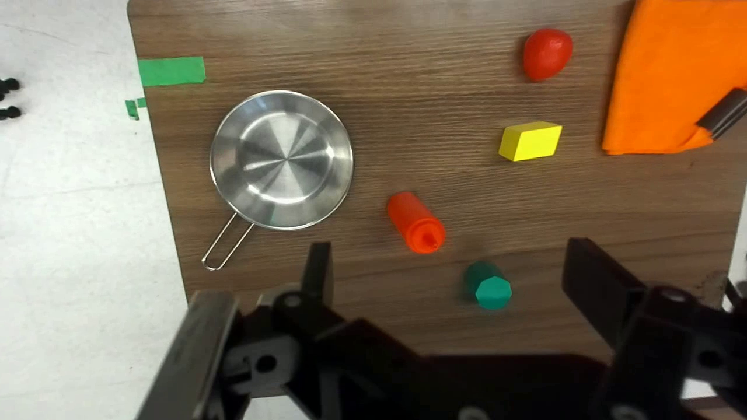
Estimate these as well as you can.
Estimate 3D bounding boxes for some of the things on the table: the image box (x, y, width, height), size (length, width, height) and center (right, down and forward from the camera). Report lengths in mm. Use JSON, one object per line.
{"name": "orange bottle", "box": [387, 192, 58, 62], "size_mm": [43, 34, 89], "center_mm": [40, 8, 425]}
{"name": "red toy tomato", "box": [523, 29, 50, 52], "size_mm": [45, 38, 34], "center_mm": [166, -149, 416]}
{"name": "green hexagonal block", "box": [464, 261, 48, 49], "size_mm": [36, 31, 81], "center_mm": [115, 69, 454]}
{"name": "yellow block", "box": [498, 121, 65, 41], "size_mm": [51, 33, 36], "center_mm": [158, -72, 438]}
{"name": "silver metal pan", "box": [201, 90, 153, 181], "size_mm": [177, 135, 21], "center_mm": [-93, -29, 438]}

